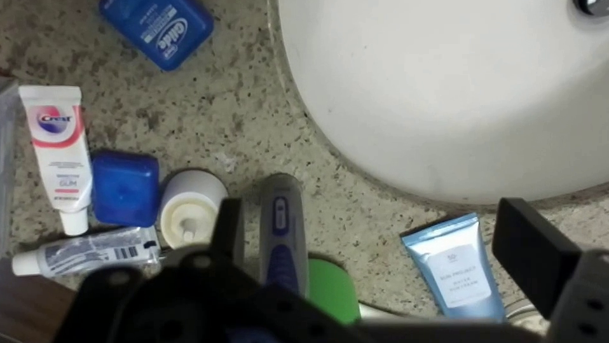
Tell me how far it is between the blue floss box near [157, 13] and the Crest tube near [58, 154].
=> 11.9 centimetres
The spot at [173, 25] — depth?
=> 24.8 centimetres
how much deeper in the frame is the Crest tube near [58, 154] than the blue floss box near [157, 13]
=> 4.8 centimetres
